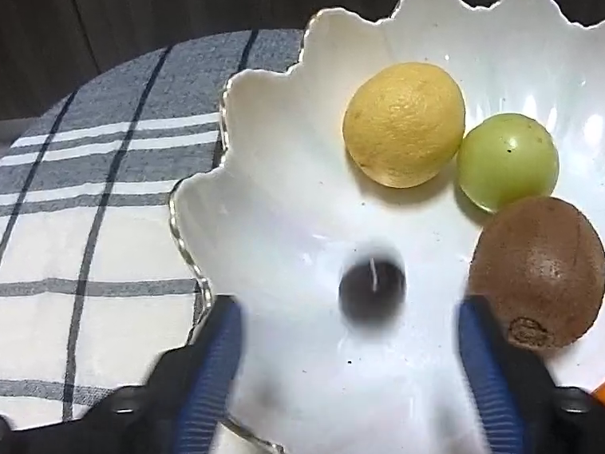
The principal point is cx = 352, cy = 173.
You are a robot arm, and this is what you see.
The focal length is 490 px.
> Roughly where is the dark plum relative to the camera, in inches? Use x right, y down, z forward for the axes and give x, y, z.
(0.4, 1.9, 8.1)
